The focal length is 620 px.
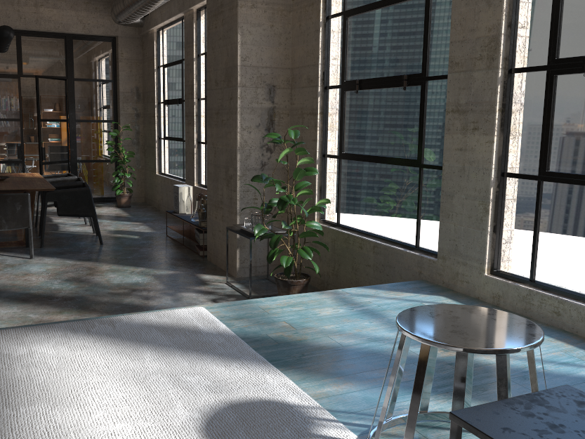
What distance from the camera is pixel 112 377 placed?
267 centimetres

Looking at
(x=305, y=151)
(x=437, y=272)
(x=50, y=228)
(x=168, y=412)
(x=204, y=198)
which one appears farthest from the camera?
(x=50, y=228)

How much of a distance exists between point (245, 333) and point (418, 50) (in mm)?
2521

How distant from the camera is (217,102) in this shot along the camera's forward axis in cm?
655

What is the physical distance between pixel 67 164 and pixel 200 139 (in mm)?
3787

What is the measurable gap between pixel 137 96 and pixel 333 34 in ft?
23.1

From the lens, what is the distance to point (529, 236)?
12.3 ft

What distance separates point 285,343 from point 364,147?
8.32ft

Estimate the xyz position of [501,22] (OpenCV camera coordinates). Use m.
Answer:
(1.25, -1.18, 3.76)

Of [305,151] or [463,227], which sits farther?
[305,151]

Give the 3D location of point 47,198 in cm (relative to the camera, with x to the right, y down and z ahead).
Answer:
(-299, -26, 754)

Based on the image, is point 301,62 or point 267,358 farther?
point 301,62

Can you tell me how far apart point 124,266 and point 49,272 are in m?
0.77

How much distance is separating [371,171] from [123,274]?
112 inches

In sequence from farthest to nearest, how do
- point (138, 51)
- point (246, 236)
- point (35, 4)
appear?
point (138, 51), point (35, 4), point (246, 236)

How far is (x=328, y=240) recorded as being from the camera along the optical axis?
5.75m

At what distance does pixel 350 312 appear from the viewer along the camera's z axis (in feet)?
12.2

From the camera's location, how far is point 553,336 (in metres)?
3.35

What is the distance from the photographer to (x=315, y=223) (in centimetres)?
534

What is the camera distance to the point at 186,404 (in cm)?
243

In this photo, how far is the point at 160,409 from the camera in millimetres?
2378

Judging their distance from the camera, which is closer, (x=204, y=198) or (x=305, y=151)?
(x=305, y=151)

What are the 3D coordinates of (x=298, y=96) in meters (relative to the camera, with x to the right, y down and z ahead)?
(0.06, -1.21, 6.13)
